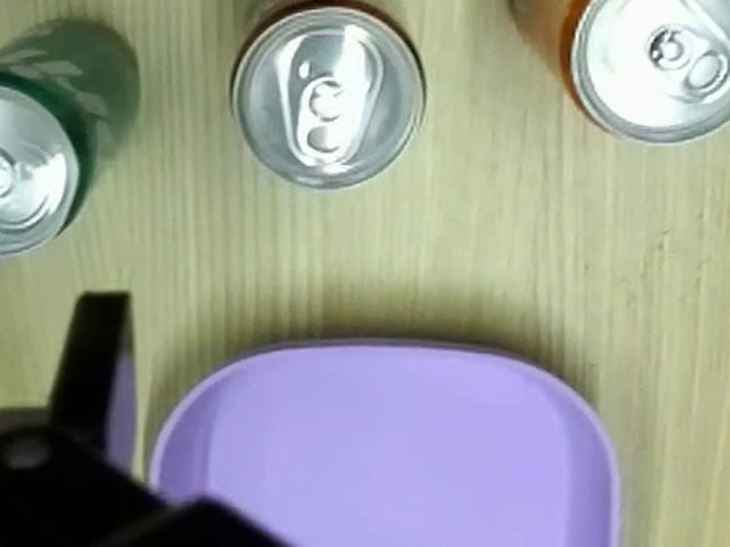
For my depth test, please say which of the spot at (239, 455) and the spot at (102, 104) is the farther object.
spot at (239, 455)

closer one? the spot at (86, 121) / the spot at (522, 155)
spot at (86, 121)

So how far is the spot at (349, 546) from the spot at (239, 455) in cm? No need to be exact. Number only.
6

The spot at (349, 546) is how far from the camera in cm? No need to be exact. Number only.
51

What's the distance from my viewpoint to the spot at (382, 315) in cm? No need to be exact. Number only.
47

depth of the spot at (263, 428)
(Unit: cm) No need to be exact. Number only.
49

